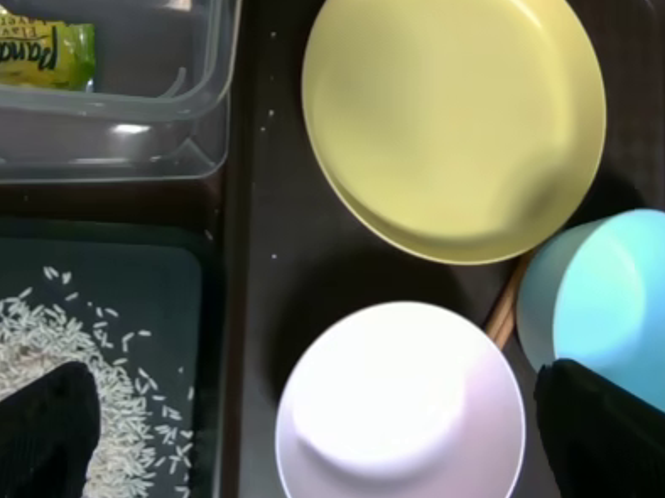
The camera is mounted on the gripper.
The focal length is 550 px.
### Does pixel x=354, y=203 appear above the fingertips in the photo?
Yes.

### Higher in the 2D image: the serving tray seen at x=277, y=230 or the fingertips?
The serving tray seen at x=277, y=230 is higher in the 2D image.

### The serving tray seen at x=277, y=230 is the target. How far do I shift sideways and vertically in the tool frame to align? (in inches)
To center the serving tray seen at x=277, y=230 on the tool axis, the gripper moves 1 inch left and 3 inches down.

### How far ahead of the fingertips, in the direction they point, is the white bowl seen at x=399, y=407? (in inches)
Approx. 6 inches.

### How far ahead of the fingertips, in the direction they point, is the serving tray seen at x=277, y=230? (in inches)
Approx. 7 inches.

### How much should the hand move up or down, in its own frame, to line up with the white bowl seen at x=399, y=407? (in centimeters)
The up/down move of the end effector in its own frame that lines it up with the white bowl seen at x=399, y=407 is 16 centimeters down.

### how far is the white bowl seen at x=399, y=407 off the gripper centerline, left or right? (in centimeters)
Roughly 5 centimeters right for the white bowl seen at x=399, y=407.

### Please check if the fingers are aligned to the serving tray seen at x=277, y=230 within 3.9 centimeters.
No

